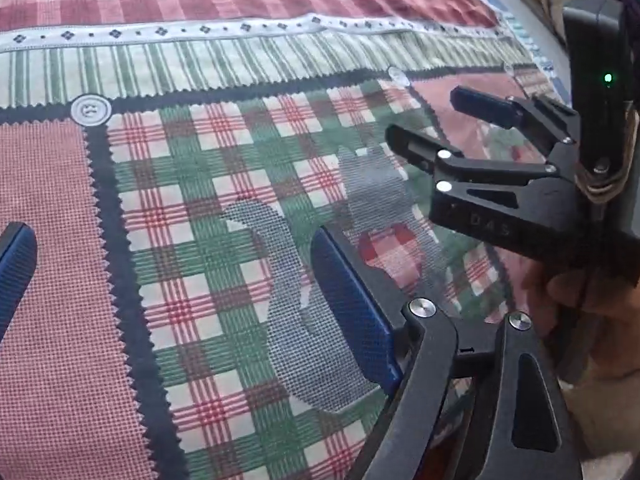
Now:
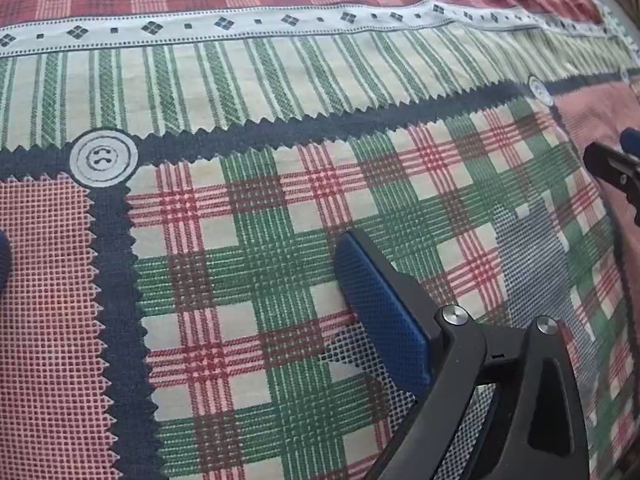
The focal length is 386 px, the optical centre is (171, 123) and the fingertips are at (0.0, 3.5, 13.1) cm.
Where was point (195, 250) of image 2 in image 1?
[146, 158]
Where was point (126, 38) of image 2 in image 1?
[99, 40]
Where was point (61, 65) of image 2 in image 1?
[59, 56]
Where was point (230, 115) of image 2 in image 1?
[164, 86]
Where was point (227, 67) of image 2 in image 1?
[162, 58]
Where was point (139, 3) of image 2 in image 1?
[106, 16]
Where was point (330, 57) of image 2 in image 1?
[229, 52]
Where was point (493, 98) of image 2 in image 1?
[348, 80]
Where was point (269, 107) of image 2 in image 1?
[188, 82]
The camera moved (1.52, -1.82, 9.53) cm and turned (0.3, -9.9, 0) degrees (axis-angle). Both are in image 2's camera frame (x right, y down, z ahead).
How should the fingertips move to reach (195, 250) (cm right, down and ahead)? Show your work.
In image 1: (146, 158)
Lens distortion: small
Without the rotation = (146, 158) rotated by (-0.3, 9.9, 0) degrees = (213, 160)
Shift in y = 160 - 250 = -90 px
Pixels from centre = 160 - 123 = 37 px
Depth = (focal length * move down - pixels from centre * move ahead) / shift = (386 * (-1.82) - 37 * 9.53) / (-90) = (-702.52 - 352.61) / (-90) = -1055.13 / (-90) = 11.7 cm
Right of the camera: about 0.8 cm
Down from the camera: about 4.1 cm
Offset = (right, down, depth) - fingertips = (0.8, 4.1, 11.7) - (0.0, 3.5, 13.1) = (0.8, 0.6, -1.4) cm
Is that point where the fingertips would close? yes
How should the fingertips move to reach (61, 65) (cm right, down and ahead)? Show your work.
In image 1: (59, 56)
Lens distortion: small
Without the rotation = (59, 56) rotated by (-0.3, 9.9, 0) degrees = (129, 60)
Shift in x = 129 - 61 = 68 px
Pixels from centre = 129 - 171 = -42 px
Depth = (focal length * move right - pixels from centre * move ahead) / shift = (386 * 1.52 - (-42) * 9.53) / 68 = (586.72 - (-400.26)) / 68 = 986.98 / 68 = 14.5 cm
Right of the camera: about -4.3 cm
Down from the camera: about -2.2 cm
Offset = (right, down, depth) - fingertips = (-4.3, -2.2, 14.5) - (0.0, 3.5, 13.1) = (-4.3, -5.7, 1.4) cm
Is that point where the fingertips would close? no
